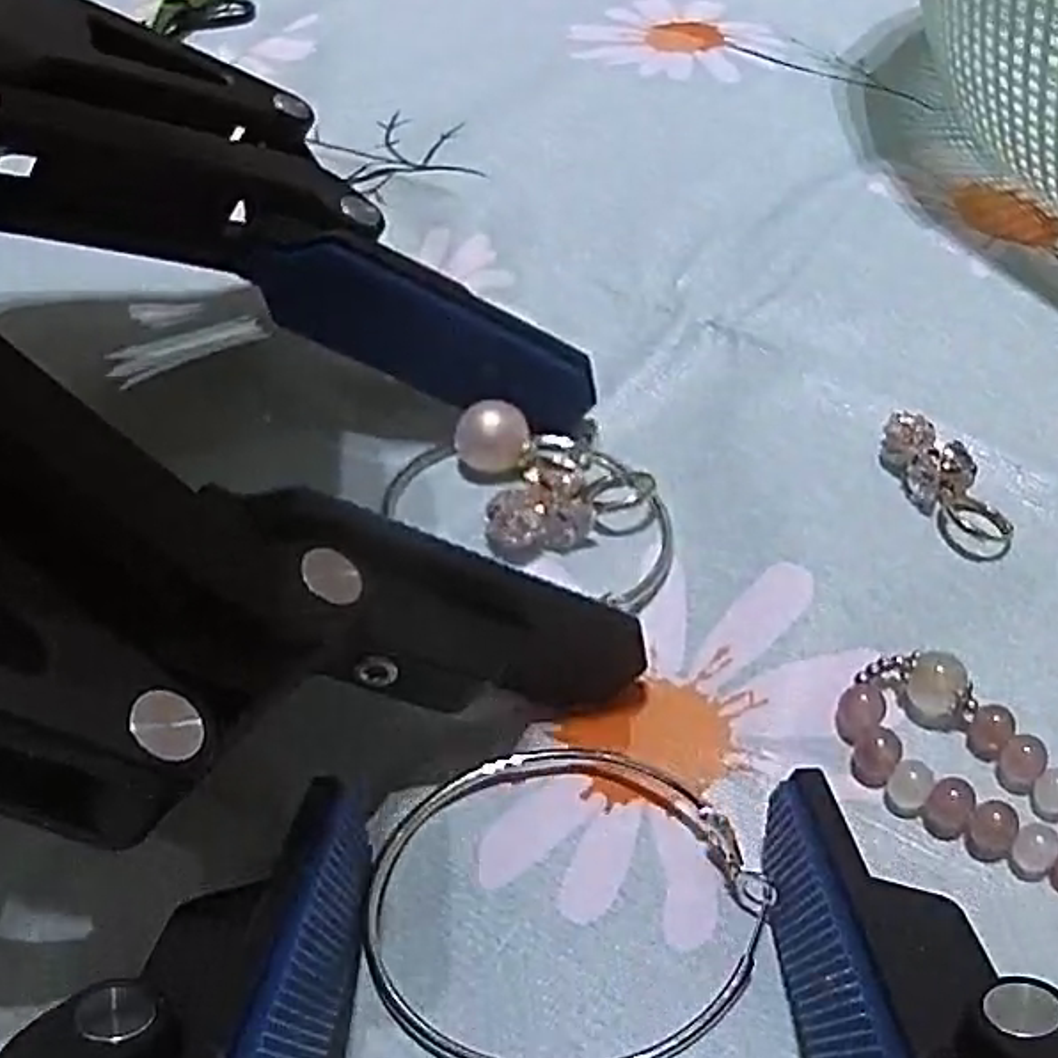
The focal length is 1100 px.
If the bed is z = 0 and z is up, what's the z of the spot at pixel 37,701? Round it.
Roughly 5 cm.
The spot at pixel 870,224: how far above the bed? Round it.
Roughly 0 cm.
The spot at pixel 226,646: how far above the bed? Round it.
Roughly 3 cm.
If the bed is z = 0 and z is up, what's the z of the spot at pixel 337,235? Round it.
Roughly 3 cm.
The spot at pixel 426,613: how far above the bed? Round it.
Roughly 2 cm.
